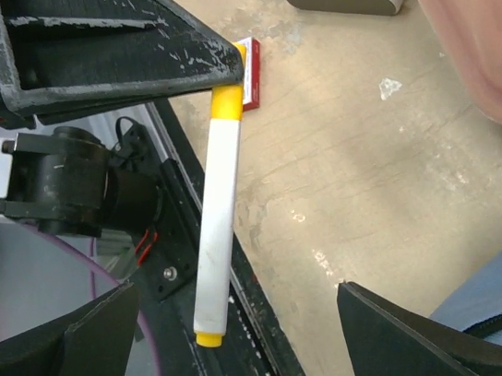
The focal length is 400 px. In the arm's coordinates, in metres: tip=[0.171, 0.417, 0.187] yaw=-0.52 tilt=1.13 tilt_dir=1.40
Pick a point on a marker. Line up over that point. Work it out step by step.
Marker: pixel (218, 231)
Going straight down, the gripper lands at: (383, 295)
Offset right in the picture ≈ -0.009 m
Offset up in the picture ≈ 0.021 m
Picture right, in the arm's axes = (cos(yaw), sin(yaw)) = (cos(-0.52), sin(-0.52)) = (0.868, -0.497)
Picture up, in the arm's axes = (-sin(yaw), cos(yaw)) = (0.497, 0.868)
Move = offset right × picture right + offset up × picture up = -0.009 × (0.868, -0.497) + 0.021 × (0.497, 0.868) = (0.003, 0.023) m
Goal = tip + move = (0.171, 0.417) + (0.003, 0.023) = (0.174, 0.440) m
Length of the move = √(0.003² + 0.023²) = 0.023 m
Lined up to begin with (within 0.02 m)? 0.023 ≥ 0.02, so no
